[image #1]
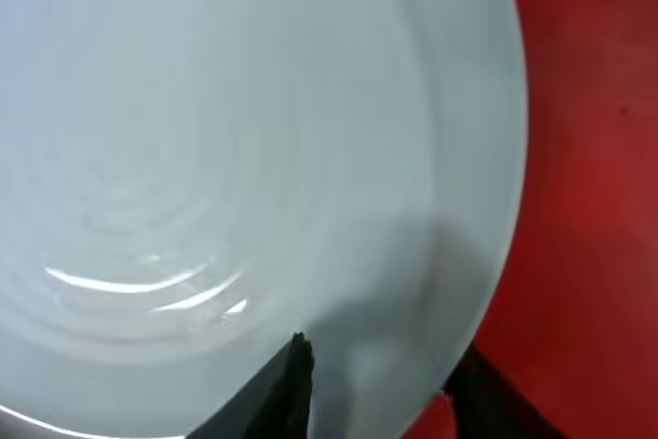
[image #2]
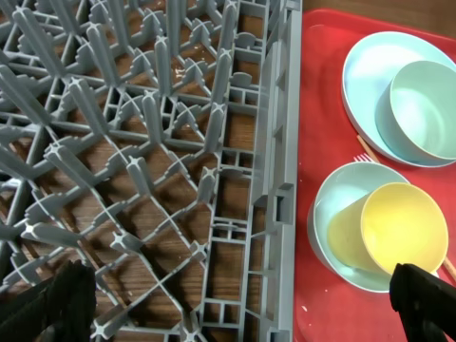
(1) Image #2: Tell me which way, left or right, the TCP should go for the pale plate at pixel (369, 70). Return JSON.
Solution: {"result": "right"}
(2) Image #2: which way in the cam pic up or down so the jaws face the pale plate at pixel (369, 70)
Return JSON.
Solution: {"result": "up"}
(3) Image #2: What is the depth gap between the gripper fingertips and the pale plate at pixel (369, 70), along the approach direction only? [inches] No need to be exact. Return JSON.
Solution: {"result_in": 13}
